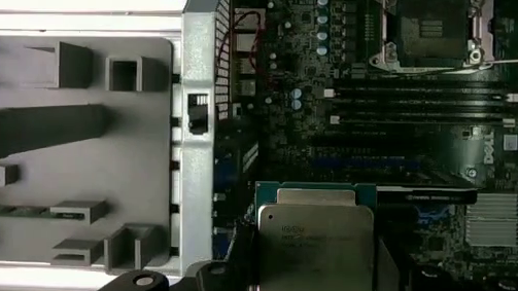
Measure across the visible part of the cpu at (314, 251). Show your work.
Real size ≈ 4.2 cm
Edges: (259, 251), (374, 253)
Size in the image = sqrt((374 - 259)^2 + (253 - 251)^2) = 115 px
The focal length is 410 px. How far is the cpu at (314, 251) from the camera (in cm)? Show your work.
Depth = focal length * real size / size in the image = 410 * 4.2 / 115 = 15.0 cm
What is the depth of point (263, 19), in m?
0.319
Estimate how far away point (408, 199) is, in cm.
27.6
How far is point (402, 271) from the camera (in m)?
0.119
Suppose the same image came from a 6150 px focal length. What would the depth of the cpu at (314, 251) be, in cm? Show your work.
Depth = focal length * real size / size in the image = 6150 * 4.2 / 115 = 224.6 cm
